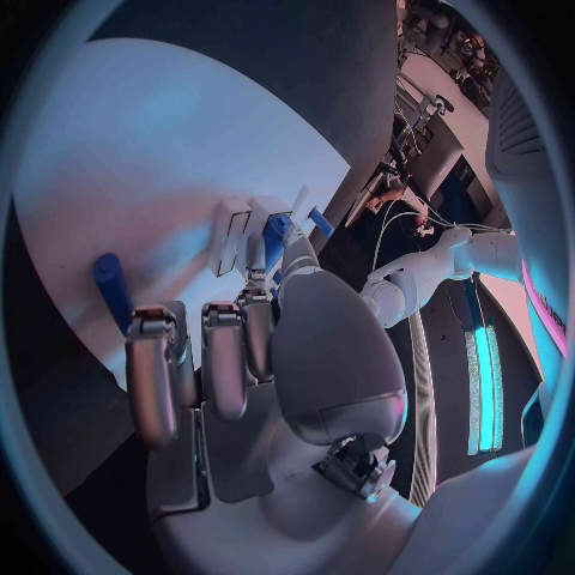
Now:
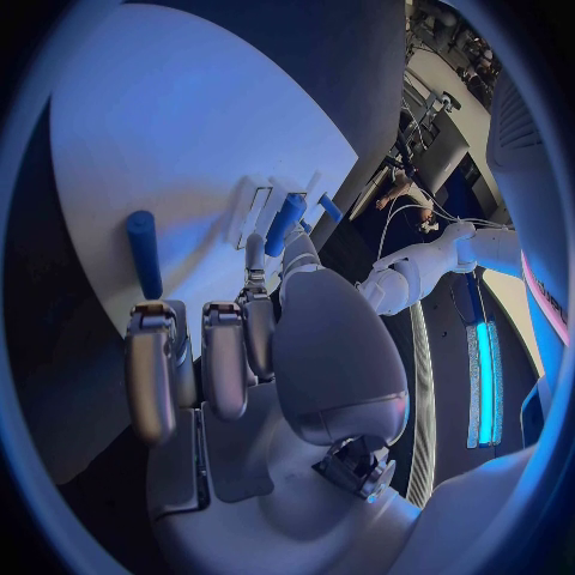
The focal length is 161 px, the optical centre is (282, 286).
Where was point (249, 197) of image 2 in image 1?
[225, 223]
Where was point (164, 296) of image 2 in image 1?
hidden
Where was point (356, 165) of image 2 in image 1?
[348, 175]
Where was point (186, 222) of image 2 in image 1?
[159, 255]
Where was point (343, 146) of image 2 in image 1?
[332, 157]
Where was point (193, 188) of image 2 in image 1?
[162, 221]
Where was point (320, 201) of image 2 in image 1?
[310, 215]
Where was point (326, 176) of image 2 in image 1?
[315, 190]
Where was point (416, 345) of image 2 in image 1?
[415, 352]
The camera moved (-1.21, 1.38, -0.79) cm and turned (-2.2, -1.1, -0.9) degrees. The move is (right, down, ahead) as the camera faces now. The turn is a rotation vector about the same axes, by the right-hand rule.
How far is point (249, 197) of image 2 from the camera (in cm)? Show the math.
Same point in image 1: (225, 223)
Lens distortion: too large to triangulate
Depth ≈ 11.3 cm
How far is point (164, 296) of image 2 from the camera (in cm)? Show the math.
Same point in image 1: hidden, so can't triangulate
Depth ≈ 11.7 cm
